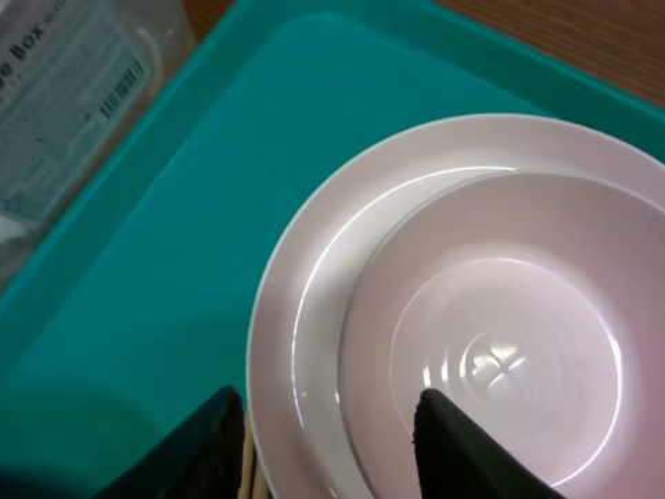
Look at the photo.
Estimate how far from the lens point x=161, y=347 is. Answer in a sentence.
Point x=161, y=347 sits 7.1 in from the camera.
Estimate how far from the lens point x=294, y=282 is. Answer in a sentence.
Point x=294, y=282 sits 6.6 in from the camera.
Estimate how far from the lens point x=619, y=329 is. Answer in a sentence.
Point x=619, y=329 sits 6.4 in from the camera.
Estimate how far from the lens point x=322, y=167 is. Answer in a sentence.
Point x=322, y=167 sits 7.8 in from the camera.
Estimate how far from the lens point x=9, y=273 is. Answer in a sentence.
Point x=9, y=273 sits 6.9 in from the camera.
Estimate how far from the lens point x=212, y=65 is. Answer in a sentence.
Point x=212, y=65 sits 7.9 in from the camera.
